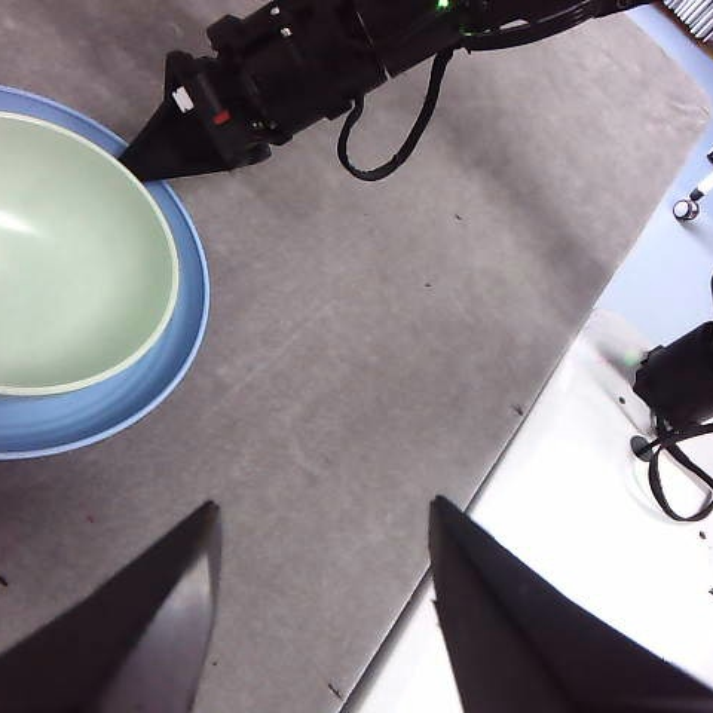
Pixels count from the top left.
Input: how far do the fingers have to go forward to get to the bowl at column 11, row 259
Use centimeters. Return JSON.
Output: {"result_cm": 21.9}
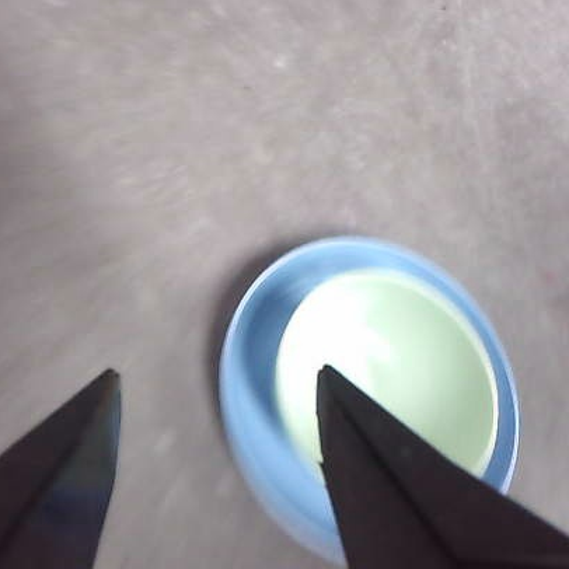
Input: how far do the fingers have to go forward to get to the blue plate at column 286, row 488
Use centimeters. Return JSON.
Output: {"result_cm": 19.6}
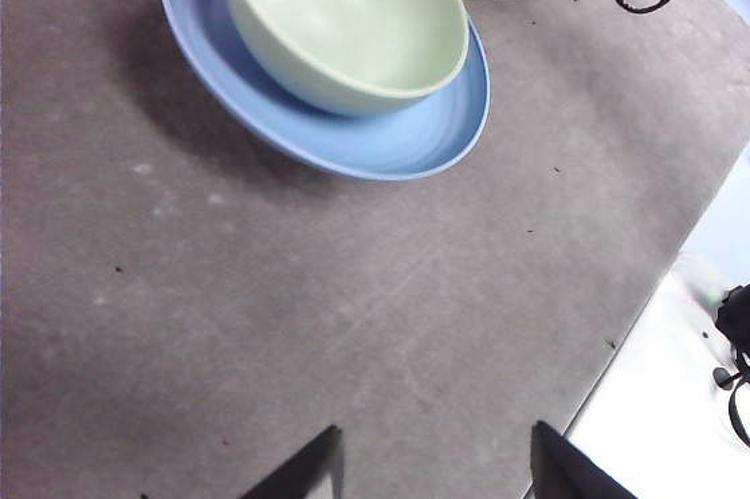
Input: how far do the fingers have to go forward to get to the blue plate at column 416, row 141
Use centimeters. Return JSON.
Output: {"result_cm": 33.1}
